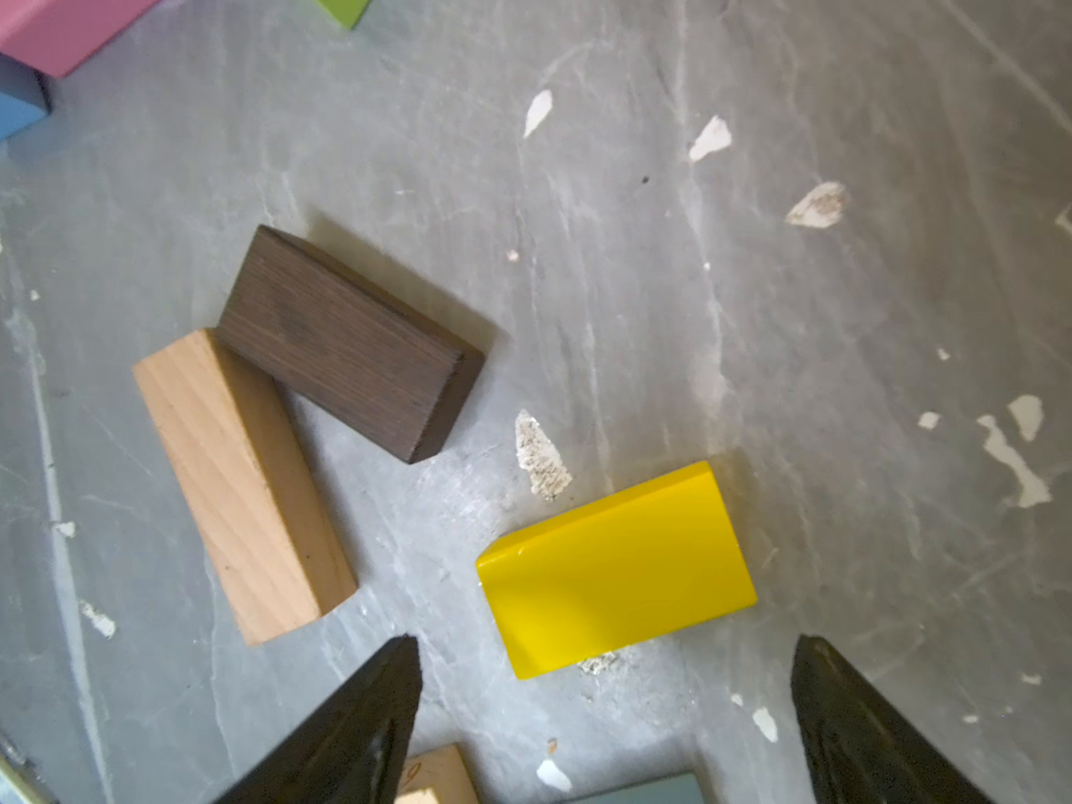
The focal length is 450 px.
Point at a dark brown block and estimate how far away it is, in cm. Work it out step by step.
Location: (312, 322)
Endpoints: (238, 276), (457, 416)
Span in pixels = sqrt((457 - 238)**2 + (416 - 276)**2) = 260 px
Actual span ~ 6.0 cm
Distance from the camera = focal length * actual span / span in pixels = 450 * 6.0 / 260 = 10.4 cm
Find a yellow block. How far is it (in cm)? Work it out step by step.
Location: (625, 571)
Endpoints: (493, 616), (732, 531)
Span in pixels = sqrt((732 - 493)**2 + (616 - 531)**2) = 254 px
Actual span ~ 5.8 cm
Distance from the camera = focal length * actual span / span in pixels = 450 * 5.8 / 254 = 10.3 cm
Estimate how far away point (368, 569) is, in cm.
12.6
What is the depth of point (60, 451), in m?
0.135
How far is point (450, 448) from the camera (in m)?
0.121
